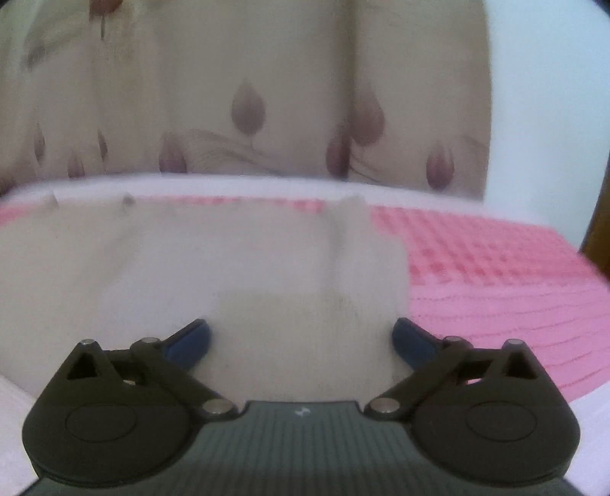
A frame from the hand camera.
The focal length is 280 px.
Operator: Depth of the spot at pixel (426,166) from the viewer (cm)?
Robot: 40.1 centimetres
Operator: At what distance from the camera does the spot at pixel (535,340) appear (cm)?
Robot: 16.3 centimetres
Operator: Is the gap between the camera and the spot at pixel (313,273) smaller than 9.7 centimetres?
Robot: No
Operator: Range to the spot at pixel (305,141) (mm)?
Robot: 398 millimetres
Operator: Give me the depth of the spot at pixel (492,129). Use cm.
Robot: 35.7 centimetres
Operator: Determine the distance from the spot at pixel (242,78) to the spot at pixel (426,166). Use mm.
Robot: 308 millimetres
